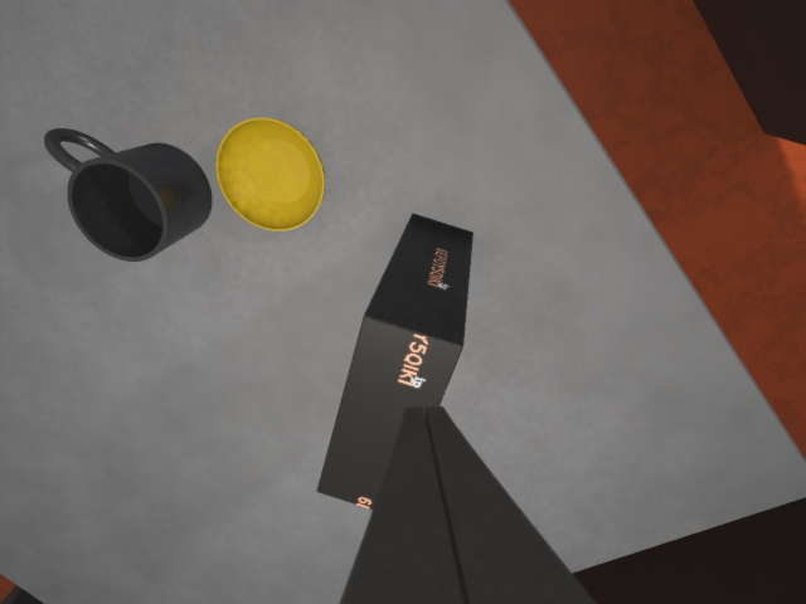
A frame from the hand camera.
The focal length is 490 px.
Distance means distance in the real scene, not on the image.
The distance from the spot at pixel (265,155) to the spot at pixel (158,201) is 0.09 m.
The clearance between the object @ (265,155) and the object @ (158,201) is 0.02 m.
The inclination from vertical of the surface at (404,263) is 0 deg.
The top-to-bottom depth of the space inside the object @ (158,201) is 0.06 m.
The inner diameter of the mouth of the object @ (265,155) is 0.08 m.
